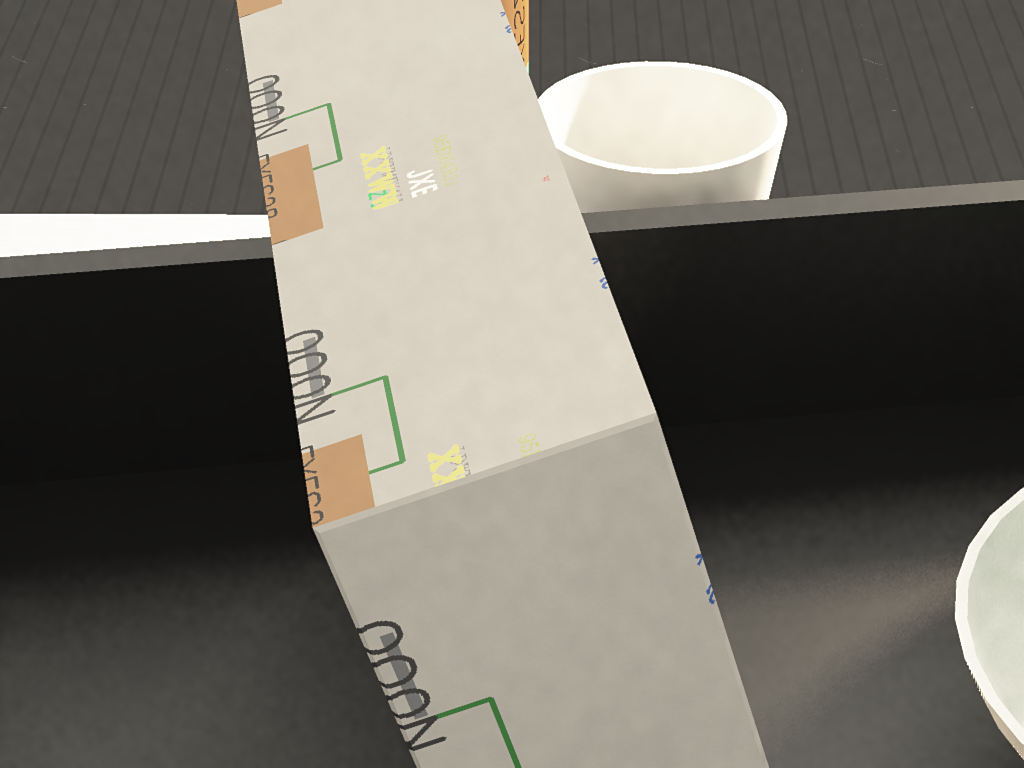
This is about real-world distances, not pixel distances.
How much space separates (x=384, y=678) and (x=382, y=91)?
0.14m

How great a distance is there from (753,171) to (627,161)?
75 millimetres

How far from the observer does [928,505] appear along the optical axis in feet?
2.35

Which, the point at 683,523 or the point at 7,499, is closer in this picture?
the point at 683,523

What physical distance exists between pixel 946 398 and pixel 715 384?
0.254 feet

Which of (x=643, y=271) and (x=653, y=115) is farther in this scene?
(x=653, y=115)

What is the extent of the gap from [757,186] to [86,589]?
24.6 cm

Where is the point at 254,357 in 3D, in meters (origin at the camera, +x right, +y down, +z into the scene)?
(-0.077, -0.008, 0.716)

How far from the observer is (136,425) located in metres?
0.72

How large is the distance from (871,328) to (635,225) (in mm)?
86

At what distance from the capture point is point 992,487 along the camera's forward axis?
0.72 meters

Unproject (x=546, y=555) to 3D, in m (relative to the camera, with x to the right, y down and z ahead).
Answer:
(0.005, 0.027, 0.379)

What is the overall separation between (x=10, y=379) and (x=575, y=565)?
0.36 meters

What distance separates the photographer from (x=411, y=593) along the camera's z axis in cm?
37.8

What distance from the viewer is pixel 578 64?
292.5 centimetres

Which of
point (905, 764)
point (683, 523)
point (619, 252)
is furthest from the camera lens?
point (619, 252)

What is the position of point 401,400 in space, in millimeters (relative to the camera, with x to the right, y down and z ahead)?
(-18, 3, 391)

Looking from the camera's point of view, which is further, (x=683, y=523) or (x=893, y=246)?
(x=893, y=246)

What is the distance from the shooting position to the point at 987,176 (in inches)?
105.24

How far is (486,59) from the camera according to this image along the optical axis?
18.97 inches

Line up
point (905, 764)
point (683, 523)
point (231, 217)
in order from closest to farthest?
point (683, 523) < point (905, 764) < point (231, 217)

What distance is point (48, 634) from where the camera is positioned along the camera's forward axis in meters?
0.67

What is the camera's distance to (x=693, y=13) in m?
3.06
